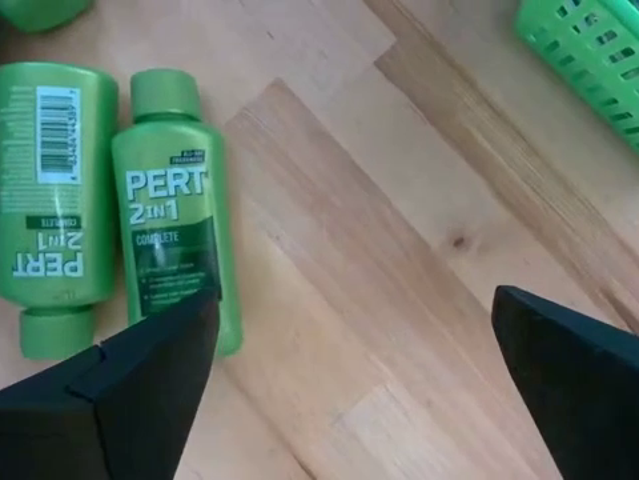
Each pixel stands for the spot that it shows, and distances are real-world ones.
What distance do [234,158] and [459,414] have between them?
0.434ft

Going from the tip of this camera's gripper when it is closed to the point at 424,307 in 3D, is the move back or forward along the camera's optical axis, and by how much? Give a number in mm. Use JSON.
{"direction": "forward", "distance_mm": 58}

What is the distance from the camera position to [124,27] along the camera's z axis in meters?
0.165

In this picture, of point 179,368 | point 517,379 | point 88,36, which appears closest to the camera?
point 179,368

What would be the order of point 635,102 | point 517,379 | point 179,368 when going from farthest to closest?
1. point 635,102
2. point 517,379
3. point 179,368

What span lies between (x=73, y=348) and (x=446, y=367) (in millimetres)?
136

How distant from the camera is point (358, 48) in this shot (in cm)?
16.6

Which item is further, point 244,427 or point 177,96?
point 244,427

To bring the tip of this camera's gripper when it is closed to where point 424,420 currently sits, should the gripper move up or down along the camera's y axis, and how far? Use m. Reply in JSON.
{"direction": "down", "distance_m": 0.052}

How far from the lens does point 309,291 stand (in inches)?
6.58

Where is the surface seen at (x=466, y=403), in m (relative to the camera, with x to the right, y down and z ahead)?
(0.058, 0.064, 0.168)

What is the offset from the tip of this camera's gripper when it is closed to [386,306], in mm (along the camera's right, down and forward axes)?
(14, 7, 58)

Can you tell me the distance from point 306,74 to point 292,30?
0.018 meters

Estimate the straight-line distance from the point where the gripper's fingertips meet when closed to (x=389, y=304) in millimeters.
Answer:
60

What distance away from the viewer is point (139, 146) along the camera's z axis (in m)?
0.142

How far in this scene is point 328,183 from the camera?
167mm

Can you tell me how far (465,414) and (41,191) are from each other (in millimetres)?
171

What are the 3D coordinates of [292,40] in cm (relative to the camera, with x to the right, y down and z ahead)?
(-1.0, -7.6, 16.6)

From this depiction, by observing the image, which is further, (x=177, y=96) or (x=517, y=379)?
(x=177, y=96)

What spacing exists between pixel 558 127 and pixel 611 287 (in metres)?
0.066

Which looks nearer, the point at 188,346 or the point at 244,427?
the point at 188,346

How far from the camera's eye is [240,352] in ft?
0.548

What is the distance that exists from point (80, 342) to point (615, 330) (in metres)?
0.157

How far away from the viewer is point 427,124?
16.6cm

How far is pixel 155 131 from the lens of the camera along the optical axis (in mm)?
142

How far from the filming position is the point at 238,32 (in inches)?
6.52

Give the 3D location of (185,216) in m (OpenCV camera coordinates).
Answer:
(-0.044, -0.008, 0.142)
